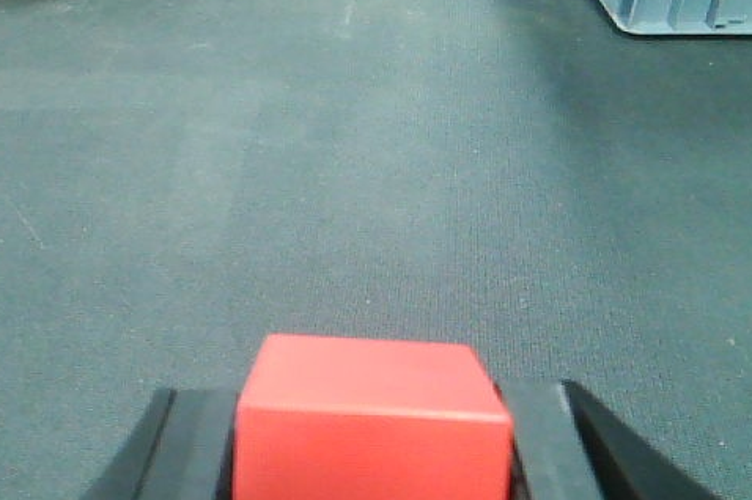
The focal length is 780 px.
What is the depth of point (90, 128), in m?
0.599
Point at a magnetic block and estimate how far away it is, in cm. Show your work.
Location: (373, 444)
Endpoints: (233, 481), (507, 484)
Size in pixels = √((507 - 233)² + (484 - 481)²) = 274 px
Physical size ≈ 3.5 cm
Distance from the camera = focal length × physical size / size in pixels = 780 × 3.5 / 274 = 10.0 cm
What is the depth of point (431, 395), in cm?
10.3
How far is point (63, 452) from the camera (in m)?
0.369
